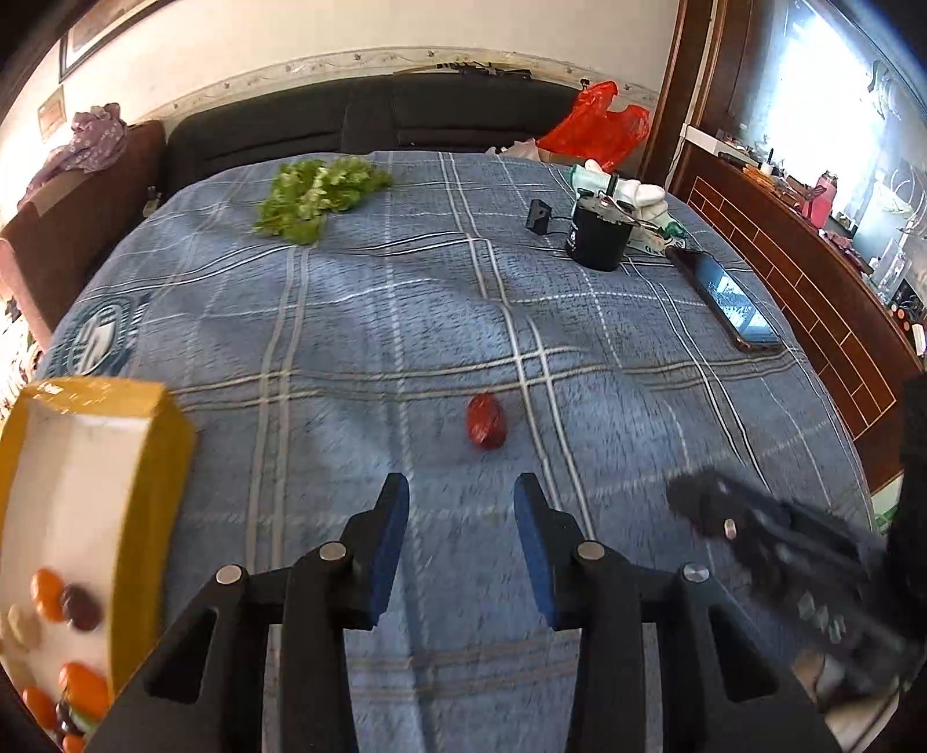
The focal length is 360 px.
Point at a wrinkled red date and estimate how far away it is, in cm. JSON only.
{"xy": [485, 421], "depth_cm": 18.3}
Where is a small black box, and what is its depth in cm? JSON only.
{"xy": [538, 215], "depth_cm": 30.6}
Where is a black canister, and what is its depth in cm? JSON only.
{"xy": [599, 231], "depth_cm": 27.2}
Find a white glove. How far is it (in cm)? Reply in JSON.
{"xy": [631, 193], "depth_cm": 28.0}
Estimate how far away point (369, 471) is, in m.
0.17
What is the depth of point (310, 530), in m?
0.15
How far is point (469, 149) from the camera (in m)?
1.09
